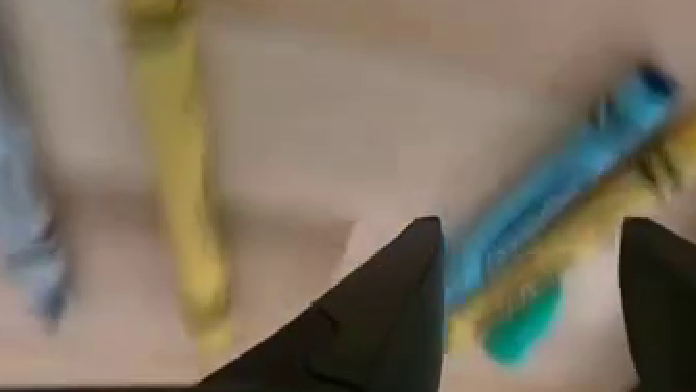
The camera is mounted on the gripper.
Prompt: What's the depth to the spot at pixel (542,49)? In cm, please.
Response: 10.5 cm

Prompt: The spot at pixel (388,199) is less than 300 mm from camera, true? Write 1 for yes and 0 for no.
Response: 1

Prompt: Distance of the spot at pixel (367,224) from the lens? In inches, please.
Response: 5.2 in

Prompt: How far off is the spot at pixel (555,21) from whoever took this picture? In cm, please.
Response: 10.2 cm

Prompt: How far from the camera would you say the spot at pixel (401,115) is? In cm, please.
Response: 11.4 cm

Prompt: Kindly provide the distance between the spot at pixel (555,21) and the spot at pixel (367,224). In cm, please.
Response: 5.2 cm

